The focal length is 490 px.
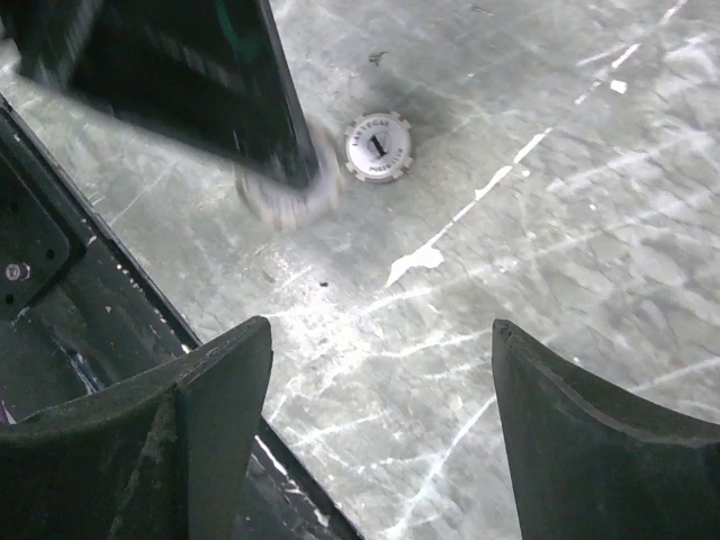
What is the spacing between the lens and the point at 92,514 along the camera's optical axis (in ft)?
0.22

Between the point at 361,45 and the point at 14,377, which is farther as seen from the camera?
the point at 14,377

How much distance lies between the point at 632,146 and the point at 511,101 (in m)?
0.06

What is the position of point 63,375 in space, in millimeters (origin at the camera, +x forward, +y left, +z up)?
(309, 179, -64)

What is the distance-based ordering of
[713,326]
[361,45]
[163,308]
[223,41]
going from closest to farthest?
[223,41]
[713,326]
[361,45]
[163,308]

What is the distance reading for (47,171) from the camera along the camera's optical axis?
319 millimetres

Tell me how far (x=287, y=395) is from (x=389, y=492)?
76mm

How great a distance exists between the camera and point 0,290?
1.041 feet

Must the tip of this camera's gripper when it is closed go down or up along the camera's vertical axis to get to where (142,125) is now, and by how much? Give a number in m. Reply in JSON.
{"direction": "up", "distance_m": 0.059}

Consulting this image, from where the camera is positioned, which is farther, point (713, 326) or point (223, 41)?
point (713, 326)

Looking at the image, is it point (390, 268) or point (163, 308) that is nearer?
point (390, 268)

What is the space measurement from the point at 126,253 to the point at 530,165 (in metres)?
0.24

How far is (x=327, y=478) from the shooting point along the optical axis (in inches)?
10.56

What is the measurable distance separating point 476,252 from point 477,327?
1.52 inches

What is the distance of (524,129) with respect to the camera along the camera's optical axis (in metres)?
0.24

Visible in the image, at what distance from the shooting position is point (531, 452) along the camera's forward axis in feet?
0.33

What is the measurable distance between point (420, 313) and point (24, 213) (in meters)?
0.25

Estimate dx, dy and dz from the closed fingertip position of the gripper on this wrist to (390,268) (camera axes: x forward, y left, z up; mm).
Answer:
(110, -11, 19)

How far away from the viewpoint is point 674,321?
221 mm

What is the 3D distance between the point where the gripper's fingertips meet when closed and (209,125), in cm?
8.0

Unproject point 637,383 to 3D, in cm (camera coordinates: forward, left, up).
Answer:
(22.6, -13.4, -5.5)

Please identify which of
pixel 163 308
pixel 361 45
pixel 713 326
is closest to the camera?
pixel 713 326

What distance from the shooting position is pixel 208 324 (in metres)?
0.29

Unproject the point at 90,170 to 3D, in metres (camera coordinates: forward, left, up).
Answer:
(0.313, 0.165, 0.061)

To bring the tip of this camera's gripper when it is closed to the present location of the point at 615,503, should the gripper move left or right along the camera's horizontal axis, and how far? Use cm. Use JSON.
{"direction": "right", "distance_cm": 2.7}

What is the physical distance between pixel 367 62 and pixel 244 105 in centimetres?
13.6

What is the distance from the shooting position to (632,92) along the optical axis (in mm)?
227
